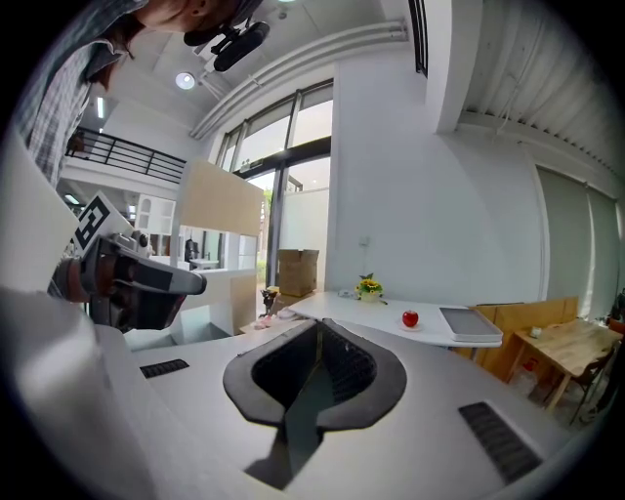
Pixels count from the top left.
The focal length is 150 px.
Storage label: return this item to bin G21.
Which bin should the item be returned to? Bin G21
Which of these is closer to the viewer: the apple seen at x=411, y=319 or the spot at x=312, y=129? The apple seen at x=411, y=319
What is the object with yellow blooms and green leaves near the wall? A potted plant with flowers
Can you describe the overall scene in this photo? This is a wide fisheye view of a bright indoor space with white walls, tall windows and exposed pipes near the ceiling. A white table with a few items on it stands ahead, with wooden furniture off to the right. A person in a checked shirt is partly visible at the upper left, near some dark equipment.
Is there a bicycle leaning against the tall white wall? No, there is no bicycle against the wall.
